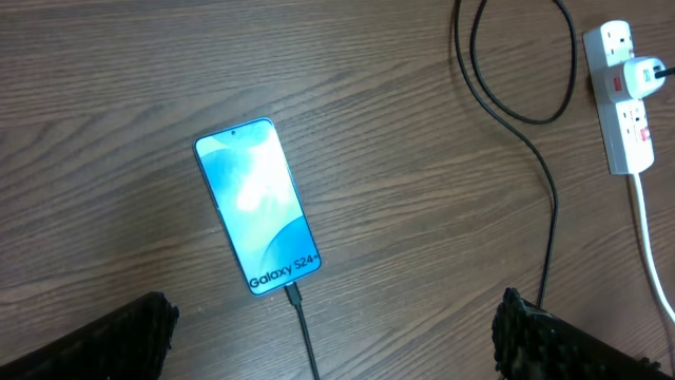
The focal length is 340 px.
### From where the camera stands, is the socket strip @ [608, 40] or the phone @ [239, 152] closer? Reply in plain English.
Looks like the phone.

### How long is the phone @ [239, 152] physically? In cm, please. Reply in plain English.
Maybe 15.7 centimetres.

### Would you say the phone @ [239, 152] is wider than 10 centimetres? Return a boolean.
false

